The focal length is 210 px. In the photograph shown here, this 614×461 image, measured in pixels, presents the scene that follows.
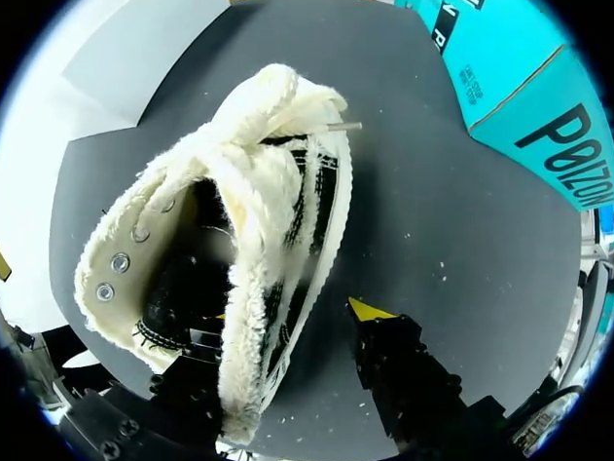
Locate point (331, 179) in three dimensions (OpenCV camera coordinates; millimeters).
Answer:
(11, -24, 94)

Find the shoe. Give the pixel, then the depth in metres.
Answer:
(238, 192), 0.054 metres

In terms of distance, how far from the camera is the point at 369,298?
13.2 centimetres

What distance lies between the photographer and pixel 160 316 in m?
0.062

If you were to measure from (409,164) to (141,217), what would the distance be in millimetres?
167

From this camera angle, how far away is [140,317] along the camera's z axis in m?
0.065

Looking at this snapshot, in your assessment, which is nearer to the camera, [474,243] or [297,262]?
[297,262]

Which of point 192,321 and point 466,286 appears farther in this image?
point 466,286

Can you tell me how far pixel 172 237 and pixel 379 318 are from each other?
10.1cm

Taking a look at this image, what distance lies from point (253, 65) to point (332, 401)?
318 mm

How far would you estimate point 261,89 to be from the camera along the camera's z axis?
0.064m

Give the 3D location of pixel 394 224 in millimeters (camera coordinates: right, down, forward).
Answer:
(61, -4, 134)

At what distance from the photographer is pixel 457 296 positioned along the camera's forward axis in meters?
0.126

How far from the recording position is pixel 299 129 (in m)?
0.080

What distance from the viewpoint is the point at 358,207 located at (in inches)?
5.37

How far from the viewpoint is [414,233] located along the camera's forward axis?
0.434 feet

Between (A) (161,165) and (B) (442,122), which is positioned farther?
(B) (442,122)

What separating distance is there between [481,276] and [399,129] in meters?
0.141
